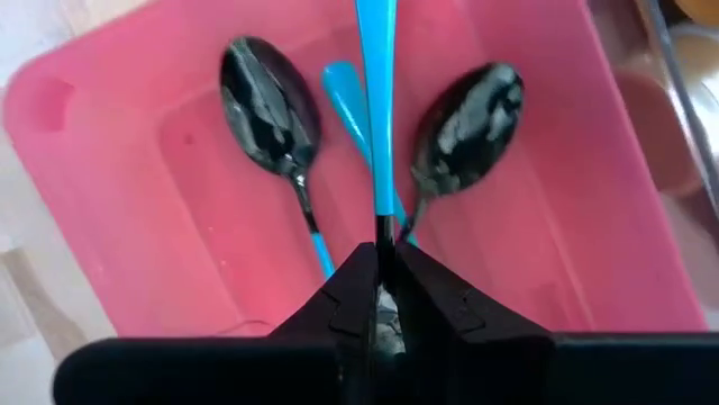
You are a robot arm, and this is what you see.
Q1. The blue-handled spoon at (376, 101) to the pink tray at (101, 146), how far?
a: 169 millimetres
b: 680 millimetres
c: 427 millimetres
d: 269 millimetres
A1. a

Q2. what depth is the spot at (38, 44) at
a: 187 millimetres
b: 533 millimetres
c: 376 millimetres
d: 265 millimetres
A2. a

Q3. Is the gap between the camera and the blue-handled spoon at (376, 101) smaller than 200 millimetres?
a: No
b: Yes
A3. b

